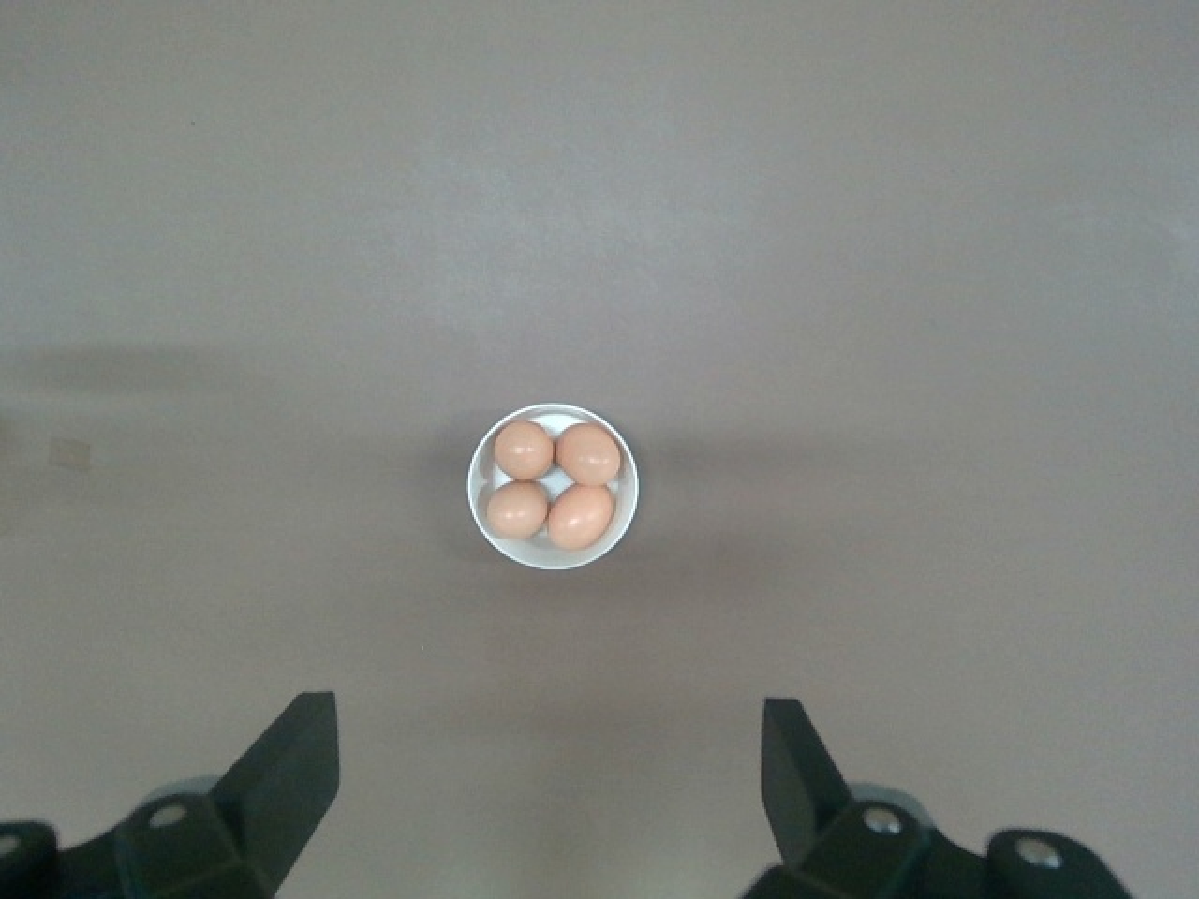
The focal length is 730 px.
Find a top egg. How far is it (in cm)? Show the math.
Location: (521, 444)
Edges: (493, 449), (553, 449)
Apparent size = 553 - 493 = 60 px
True size ≈ 4.1 cm
Distance from the camera = focal length * true size / apparent size = 730 * 4.1 / 60 = 49.9 cm
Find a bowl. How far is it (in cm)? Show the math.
Location: (555, 416)
Edges: (467, 486), (637, 486)
Apparent size = 637 - 467 = 170 px
True size ≈ 12.1 cm
Distance from the camera = focal length * true size / apparent size = 730 * 12.1 / 170 = 52.0 cm
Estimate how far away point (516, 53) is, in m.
0.501
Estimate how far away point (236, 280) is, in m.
0.523
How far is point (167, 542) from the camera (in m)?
0.555
